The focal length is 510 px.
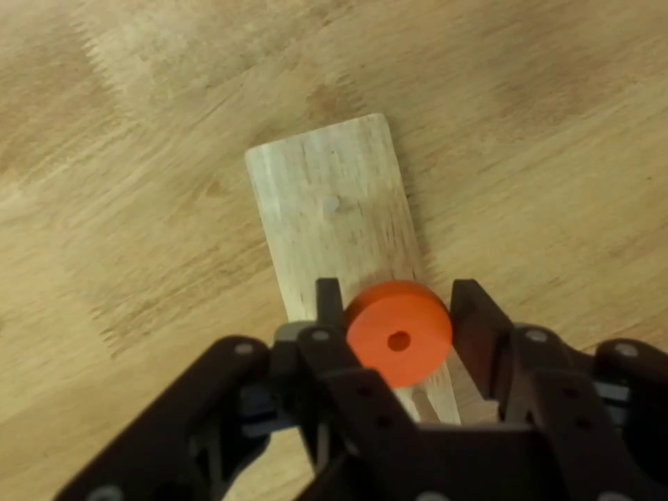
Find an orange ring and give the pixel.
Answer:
(399, 342)

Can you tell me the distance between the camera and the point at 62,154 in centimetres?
19.6

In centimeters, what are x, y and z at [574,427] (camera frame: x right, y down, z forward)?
(4.0, 3.0, 8.9)

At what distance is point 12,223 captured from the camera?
0.650ft

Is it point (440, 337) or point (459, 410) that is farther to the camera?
point (459, 410)

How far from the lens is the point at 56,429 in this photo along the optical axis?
0.207 m

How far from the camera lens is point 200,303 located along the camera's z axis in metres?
0.203

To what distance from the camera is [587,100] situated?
200mm

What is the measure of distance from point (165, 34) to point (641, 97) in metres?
0.182

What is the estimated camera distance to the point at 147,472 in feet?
0.264

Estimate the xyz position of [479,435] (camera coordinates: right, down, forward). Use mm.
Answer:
(26, 34, 95)

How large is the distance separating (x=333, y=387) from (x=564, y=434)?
0.040m

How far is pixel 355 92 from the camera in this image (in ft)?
0.647

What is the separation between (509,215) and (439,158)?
0.035 meters

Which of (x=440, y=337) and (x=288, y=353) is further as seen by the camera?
(x=440, y=337)

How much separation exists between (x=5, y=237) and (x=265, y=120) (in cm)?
11.5

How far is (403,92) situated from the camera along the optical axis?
0.649ft

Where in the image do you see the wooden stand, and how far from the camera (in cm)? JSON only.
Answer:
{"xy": [336, 171], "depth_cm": 17.4}

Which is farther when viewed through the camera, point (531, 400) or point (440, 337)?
point (440, 337)
